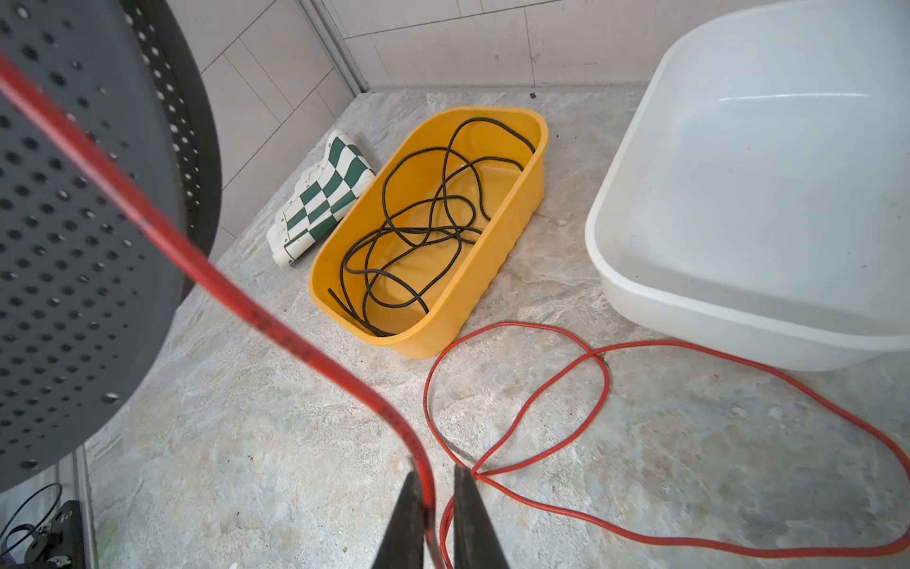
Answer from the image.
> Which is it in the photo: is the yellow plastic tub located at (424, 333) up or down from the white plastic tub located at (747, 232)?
down
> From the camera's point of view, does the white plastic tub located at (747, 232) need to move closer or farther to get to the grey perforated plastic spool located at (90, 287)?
closer
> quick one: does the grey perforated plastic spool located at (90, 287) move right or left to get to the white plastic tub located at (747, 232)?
right
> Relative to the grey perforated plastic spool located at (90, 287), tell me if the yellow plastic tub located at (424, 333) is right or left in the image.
right
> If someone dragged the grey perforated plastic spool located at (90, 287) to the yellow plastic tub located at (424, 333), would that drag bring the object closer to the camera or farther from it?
farther
